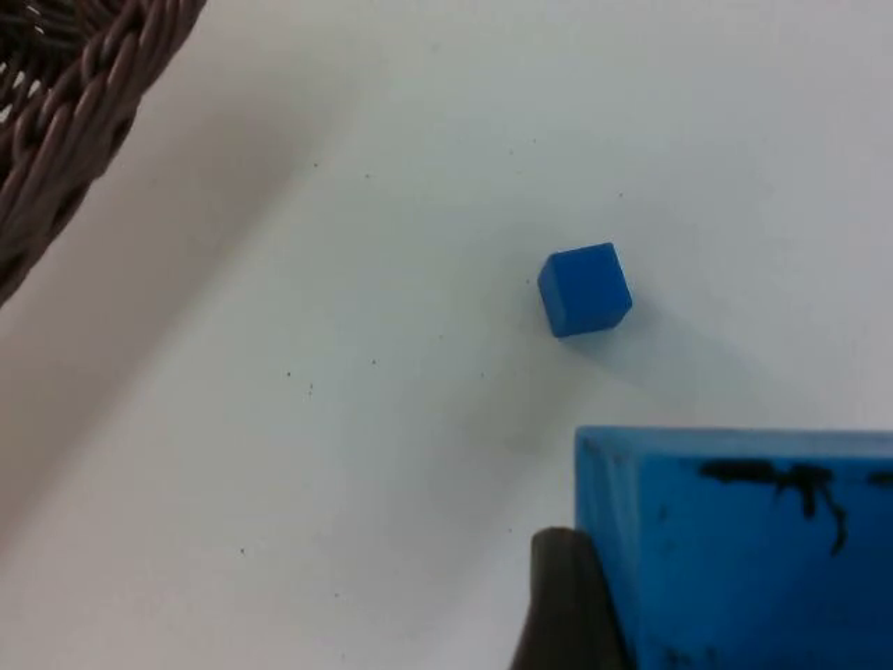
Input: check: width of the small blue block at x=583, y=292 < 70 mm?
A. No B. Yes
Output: B. Yes
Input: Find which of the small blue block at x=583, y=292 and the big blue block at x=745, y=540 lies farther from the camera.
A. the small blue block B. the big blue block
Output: A. the small blue block
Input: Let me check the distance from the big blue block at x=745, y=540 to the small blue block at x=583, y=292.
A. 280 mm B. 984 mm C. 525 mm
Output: A. 280 mm
